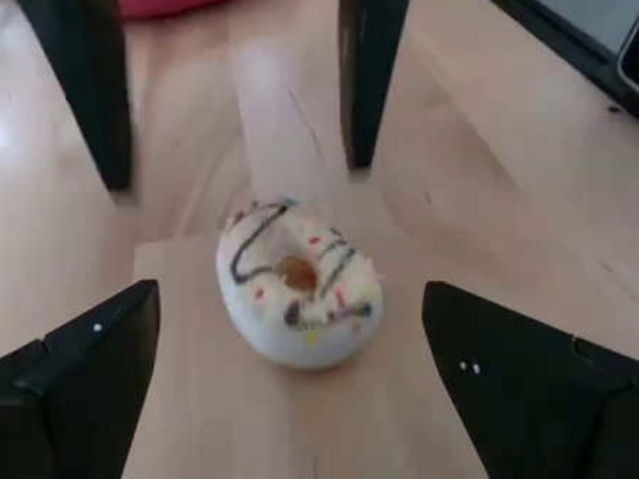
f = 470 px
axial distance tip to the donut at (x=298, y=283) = 8 mm
